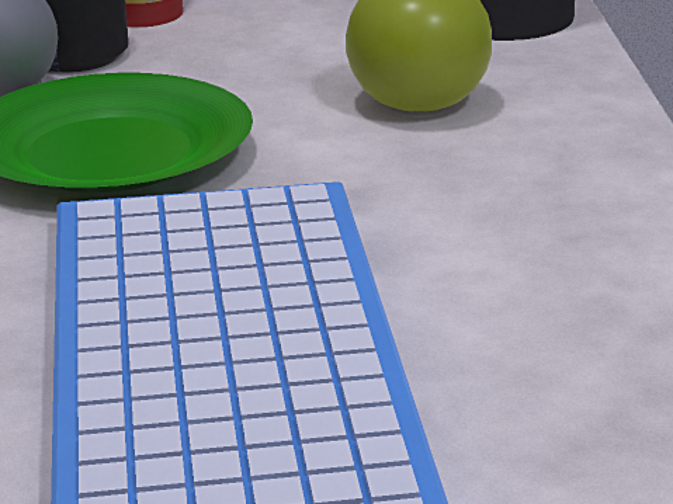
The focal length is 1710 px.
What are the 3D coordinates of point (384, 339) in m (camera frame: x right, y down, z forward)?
(0.018, 0.034, 0.662)

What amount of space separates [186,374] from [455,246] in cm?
17.2

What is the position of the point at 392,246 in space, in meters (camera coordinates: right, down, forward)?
(0.025, -0.002, 0.762)

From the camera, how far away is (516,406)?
0.64 m

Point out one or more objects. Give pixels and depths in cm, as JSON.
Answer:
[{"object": "plate", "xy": [106, 131], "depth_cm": 87.3}]

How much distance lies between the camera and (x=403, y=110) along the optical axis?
0.89 m

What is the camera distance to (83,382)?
63.3 centimetres

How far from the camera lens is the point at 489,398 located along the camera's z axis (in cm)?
64.8

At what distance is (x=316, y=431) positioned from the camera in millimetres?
600

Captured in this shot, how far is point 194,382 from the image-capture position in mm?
631

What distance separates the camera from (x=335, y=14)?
103.6cm

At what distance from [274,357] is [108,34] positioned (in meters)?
0.36

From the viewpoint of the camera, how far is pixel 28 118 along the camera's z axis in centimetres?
87.5
